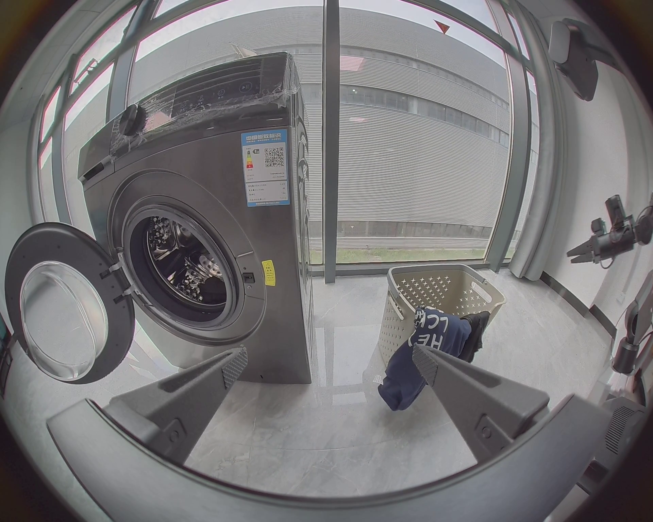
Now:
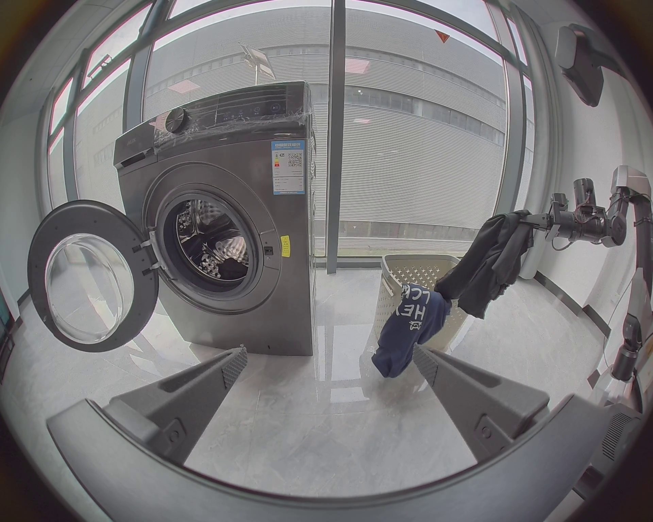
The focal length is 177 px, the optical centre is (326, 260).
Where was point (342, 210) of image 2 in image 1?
[339, 210]
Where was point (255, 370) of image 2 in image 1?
[248, 400]
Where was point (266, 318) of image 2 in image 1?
[255, 349]
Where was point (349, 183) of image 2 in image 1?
[345, 182]
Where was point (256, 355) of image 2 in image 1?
[249, 383]
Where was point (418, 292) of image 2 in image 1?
[435, 319]
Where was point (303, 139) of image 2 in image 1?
[284, 127]
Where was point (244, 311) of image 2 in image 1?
[229, 341]
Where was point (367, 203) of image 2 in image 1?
[367, 206]
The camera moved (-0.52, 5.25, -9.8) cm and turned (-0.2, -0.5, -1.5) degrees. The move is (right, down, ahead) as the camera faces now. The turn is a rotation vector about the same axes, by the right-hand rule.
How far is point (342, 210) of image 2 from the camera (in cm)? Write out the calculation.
Same point in image 1: (339, 210)
Lens distortion: small
With the camera's turn undone = (339, 210) rotated by (0.2, 0.5, 1.5) degrees = (342, 210)
Disparity in x = 342 − 342 = 0 px, too small to triangulate
Depth by eye ≈ 118.4 cm
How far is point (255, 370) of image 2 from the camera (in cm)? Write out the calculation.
Same point in image 1: (248, 400)
Lens distortion: too large to triangulate
Depth by eye ≈ 58.4 cm
